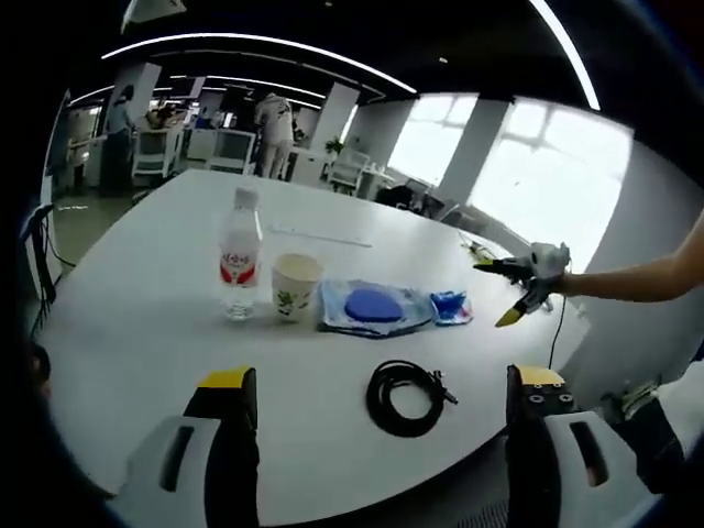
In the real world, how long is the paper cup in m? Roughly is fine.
~0.09 metres
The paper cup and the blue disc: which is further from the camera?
the blue disc
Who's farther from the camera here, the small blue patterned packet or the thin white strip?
the thin white strip
